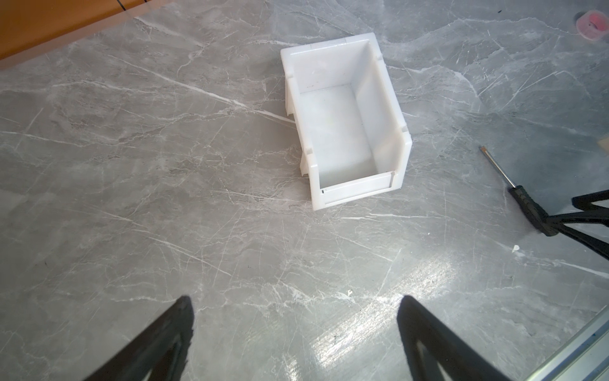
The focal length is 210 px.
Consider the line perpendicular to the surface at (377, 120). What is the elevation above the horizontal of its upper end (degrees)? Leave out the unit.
1
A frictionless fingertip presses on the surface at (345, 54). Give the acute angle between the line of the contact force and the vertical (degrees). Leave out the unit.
90
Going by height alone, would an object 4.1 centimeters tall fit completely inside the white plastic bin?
Yes.
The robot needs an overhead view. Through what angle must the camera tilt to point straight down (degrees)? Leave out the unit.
12
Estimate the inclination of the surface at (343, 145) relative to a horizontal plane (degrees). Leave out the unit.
0
